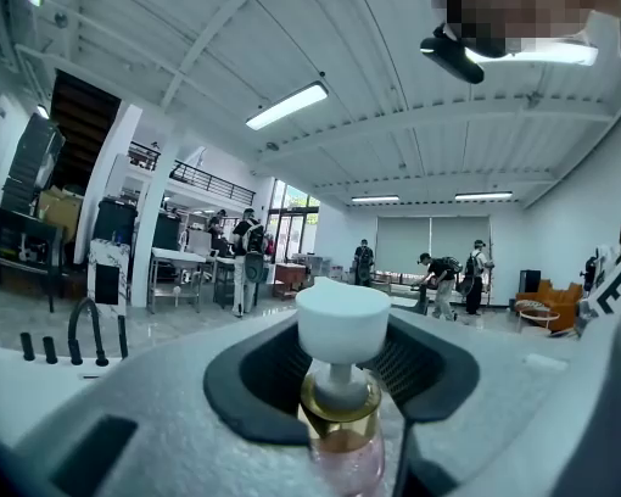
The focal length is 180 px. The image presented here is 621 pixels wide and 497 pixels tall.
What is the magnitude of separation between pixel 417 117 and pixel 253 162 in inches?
118.16

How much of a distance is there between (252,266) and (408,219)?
415.6 centimetres

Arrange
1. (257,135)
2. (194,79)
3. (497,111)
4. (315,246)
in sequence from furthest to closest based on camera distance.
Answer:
(315,246) → (257,135) → (194,79) → (497,111)

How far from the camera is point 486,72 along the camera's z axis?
743 millimetres

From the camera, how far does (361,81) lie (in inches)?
55.42

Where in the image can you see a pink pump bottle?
(343, 425)

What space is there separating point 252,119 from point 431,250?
4992mm

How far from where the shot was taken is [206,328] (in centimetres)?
221.1

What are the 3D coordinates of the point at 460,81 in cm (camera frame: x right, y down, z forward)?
(145.1, -163.9, 97.8)

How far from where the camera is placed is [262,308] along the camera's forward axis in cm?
333.5

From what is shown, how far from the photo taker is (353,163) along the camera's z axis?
10.819ft

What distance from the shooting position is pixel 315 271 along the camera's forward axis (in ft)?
19.136

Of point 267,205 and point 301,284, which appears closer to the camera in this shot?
point 301,284

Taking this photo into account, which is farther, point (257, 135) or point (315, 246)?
point (315, 246)

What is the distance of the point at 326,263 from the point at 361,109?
446.3cm

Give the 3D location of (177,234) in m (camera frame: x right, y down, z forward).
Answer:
(-2.162, -0.161, 2.737)

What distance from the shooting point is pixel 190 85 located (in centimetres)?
171.7

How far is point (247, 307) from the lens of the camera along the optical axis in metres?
3.012
